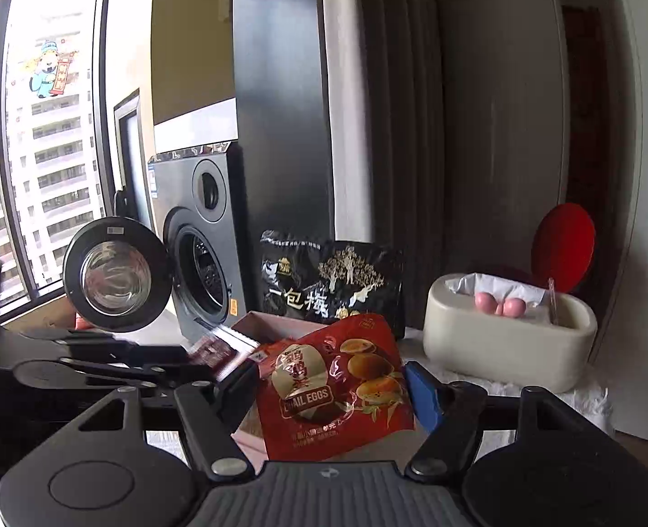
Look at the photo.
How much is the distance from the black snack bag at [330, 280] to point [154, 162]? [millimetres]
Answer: 984 mm
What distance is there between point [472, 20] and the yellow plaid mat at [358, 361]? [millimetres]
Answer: yellow plaid mat not visible
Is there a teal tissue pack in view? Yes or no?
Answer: no
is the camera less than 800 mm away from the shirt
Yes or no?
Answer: no shirt visible
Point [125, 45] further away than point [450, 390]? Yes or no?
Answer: yes
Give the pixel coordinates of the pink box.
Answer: [280, 323]
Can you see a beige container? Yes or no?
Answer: yes
